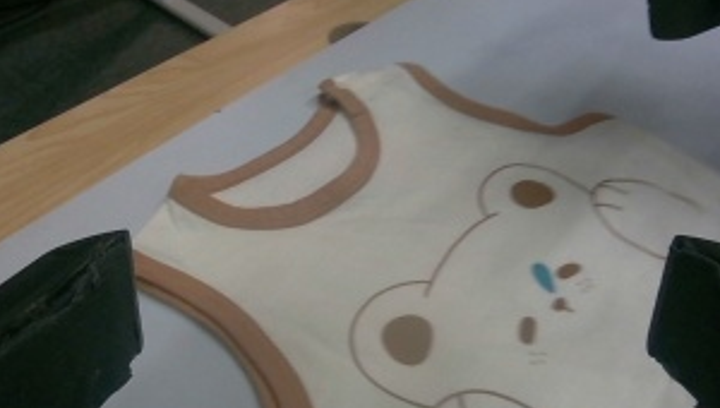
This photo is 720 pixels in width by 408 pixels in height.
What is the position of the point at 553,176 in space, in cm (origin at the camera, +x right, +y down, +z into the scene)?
(10.4, -1.5, 28.4)

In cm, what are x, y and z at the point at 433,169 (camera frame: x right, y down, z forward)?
(3.9, -1.9, 28.5)

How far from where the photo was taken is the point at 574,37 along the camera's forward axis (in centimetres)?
38.8

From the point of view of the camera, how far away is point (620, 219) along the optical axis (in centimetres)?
26.4

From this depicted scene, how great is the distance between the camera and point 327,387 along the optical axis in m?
0.197

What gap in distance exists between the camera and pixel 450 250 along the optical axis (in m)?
0.246

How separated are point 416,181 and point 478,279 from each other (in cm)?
6.7

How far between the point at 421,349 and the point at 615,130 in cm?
18.7

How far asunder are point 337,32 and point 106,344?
0.383 m

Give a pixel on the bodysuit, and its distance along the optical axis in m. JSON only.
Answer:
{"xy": [462, 243], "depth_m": 0.249}

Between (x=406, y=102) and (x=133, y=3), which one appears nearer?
(x=406, y=102)

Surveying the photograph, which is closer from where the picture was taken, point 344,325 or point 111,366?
point 111,366

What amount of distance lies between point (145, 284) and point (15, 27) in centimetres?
173.9

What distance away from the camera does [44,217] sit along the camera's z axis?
25.4 cm

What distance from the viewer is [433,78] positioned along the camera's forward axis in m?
0.338

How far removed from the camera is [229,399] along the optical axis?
0.193m

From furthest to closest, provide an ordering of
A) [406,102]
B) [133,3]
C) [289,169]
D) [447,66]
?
[133,3], [447,66], [406,102], [289,169]

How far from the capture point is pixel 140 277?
22.3 cm
